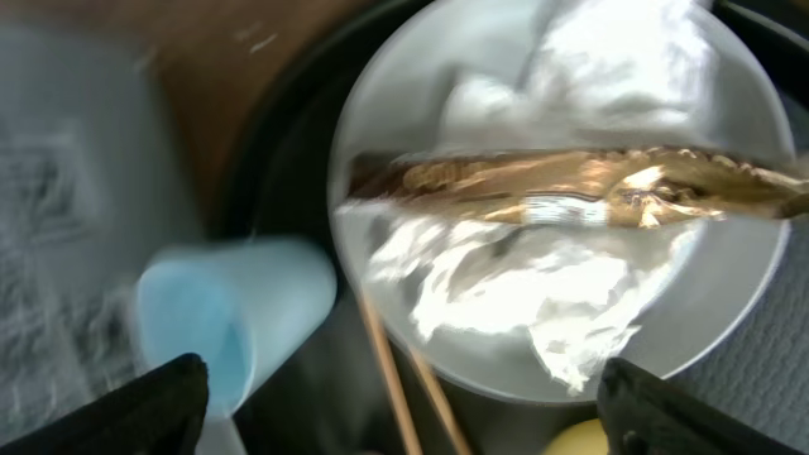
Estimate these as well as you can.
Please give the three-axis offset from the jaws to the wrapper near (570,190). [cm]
right by 6.4 centimetres, up by 1.9 centimetres, forward by 7.6 centimetres
